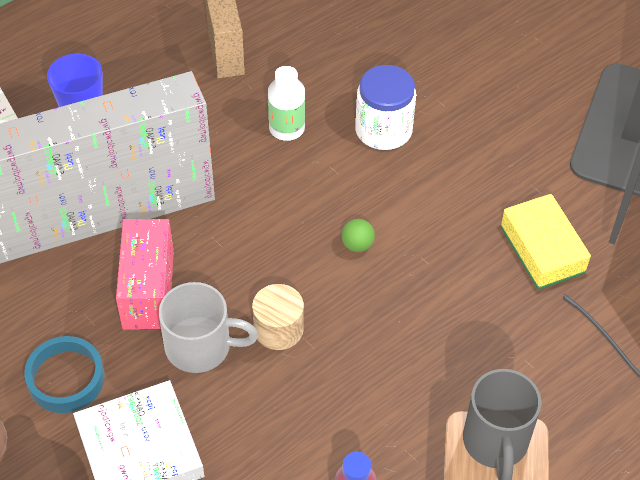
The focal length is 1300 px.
Prompt: Any idea how far the sponge located at (x=545, y=241) is from the bottle located at (x=286, y=105)?
(a) 26 centimeters
(b) 85 centimeters
(c) 57 centimeters
(d) 38 centimeters
Response: d

Prompt: Depth estimate for the mug located at (x=198, y=319), please.
(a) 75 centimeters
(b) 161 centimeters
(c) 110 centimeters
Response: b

Prompt: How far does the mug located at (x=198, y=319) sit from the spot at (x=382, y=51)?
(a) 29 centimeters
(b) 92 centimeters
(c) 52 centimeters
(d) 16 centimeters
Response: c

Prompt: Under 100 centimeters from the camera, the bottle located at (x=286, y=105)?
(a) No
(b) Yes
Response: a

Prompt: Please tell me the depth of the spot at (x=130, y=173) as seen from the camera.
(a) 161 centimeters
(b) 80 centimeters
(c) 39 centimeters
(d) 326 centimeters
Response: a

Prompt: Which one's nearer, the spot at (x=382, y=51) or the spot at (x=62, y=406)?
(a) the spot at (x=382, y=51)
(b) the spot at (x=62, y=406)
Response: b

